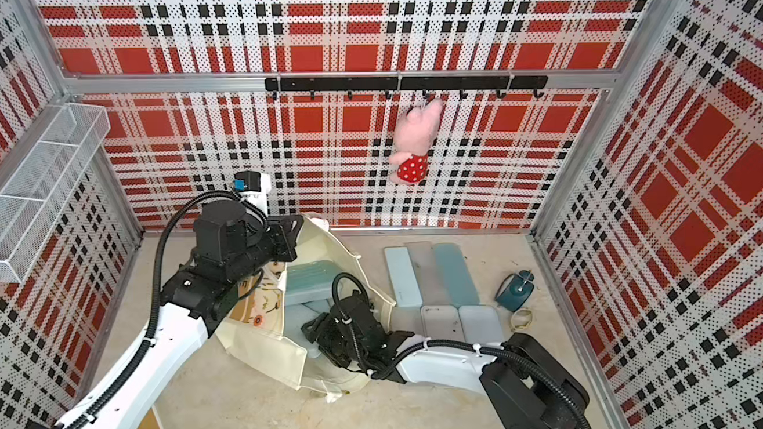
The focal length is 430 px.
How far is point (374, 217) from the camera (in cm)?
127.6
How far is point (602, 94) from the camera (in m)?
0.95
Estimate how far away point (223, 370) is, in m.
0.96
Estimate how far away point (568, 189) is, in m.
1.12
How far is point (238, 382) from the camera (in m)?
0.93
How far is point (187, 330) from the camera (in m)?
0.51
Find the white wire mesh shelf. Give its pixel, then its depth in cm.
(3, 247), 69.4 cm
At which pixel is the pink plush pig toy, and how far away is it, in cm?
(414, 131), 93.3 cm
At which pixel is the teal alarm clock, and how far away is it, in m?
(514, 290), 1.000 m
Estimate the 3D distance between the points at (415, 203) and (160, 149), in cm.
71.1
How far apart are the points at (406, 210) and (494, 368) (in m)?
0.81
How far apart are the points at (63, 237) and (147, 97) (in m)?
0.36
